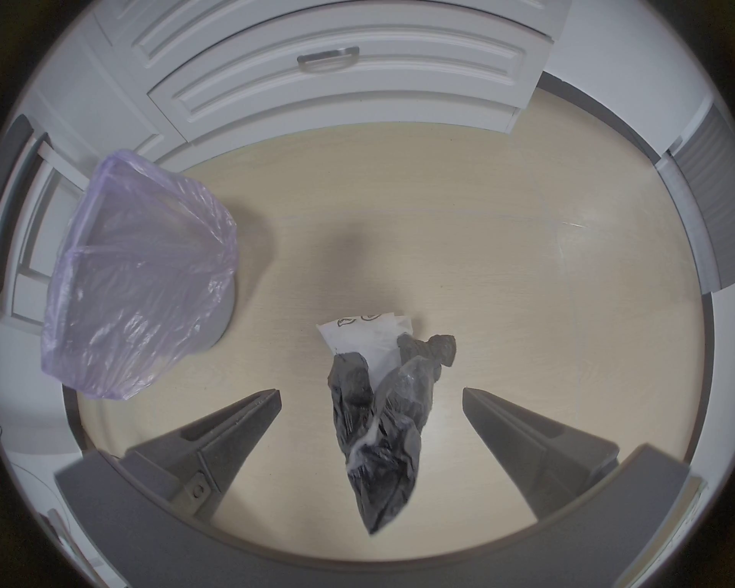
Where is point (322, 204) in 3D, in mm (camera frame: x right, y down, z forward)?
(-76, -152, 314)

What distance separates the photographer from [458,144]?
331 millimetres

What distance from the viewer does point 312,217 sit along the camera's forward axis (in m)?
0.309

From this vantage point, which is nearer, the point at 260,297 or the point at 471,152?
the point at 260,297

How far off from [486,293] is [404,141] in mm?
333

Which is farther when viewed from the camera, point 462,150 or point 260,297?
point 462,150

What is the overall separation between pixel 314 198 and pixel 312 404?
0.322 metres

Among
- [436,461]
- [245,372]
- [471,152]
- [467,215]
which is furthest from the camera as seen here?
[471,152]

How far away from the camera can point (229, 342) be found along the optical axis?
268 millimetres

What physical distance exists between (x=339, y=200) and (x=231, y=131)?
36.6 cm

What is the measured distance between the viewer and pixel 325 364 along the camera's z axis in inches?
9.88

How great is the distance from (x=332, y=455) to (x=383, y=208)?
1.214ft

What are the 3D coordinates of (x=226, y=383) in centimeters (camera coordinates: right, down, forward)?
(-21.8, 13.8, 25.2)

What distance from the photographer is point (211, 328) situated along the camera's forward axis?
24.0 centimetres

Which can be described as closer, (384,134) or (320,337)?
(320,337)

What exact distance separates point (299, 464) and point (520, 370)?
1.110 feet

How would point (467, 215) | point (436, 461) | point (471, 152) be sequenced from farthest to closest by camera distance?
point (471, 152)
point (467, 215)
point (436, 461)

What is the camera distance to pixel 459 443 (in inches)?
8.35

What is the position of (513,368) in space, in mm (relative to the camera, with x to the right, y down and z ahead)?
(204, 104, 229)

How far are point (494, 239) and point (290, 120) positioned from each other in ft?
1.590

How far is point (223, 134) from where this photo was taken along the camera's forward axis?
33.3 cm

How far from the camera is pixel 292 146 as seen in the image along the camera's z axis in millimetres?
362

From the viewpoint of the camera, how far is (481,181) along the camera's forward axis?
12.00 inches
